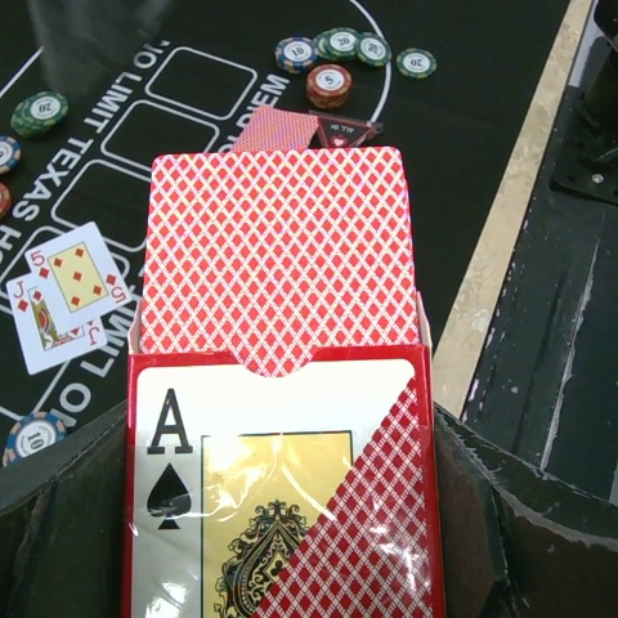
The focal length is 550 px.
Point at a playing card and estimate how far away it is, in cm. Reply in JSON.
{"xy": [71, 264], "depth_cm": 45.8}
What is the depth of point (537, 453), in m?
0.394
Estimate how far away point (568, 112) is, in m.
0.528
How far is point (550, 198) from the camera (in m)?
0.486
